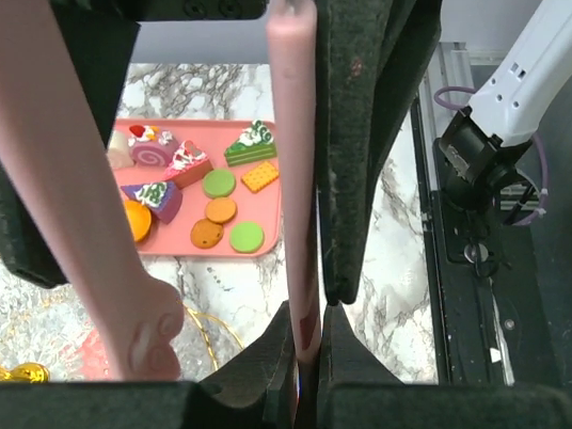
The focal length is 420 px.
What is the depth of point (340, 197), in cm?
6.9
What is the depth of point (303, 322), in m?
0.092
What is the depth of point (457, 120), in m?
0.455
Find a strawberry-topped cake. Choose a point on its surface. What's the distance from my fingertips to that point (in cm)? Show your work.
Where the fingertips would meet: pixel (314, 311), depth ~ 14.9 cm
Strawberry-topped cake: pixel (191, 164), depth ~ 55.3 cm
Ahead = object depth - fingertip depth = 55.3 - 14.9 = 40.4 cm
Right of the fingertips ~ -18.1 cm
Down from the fingertips ~ -14.2 cm
Distance = sqrt(ahead**2 + right**2 + down**2) = sqrt(40.4**2 + (-18.1)**2 + (-14.2)**2) = 46.5 cm
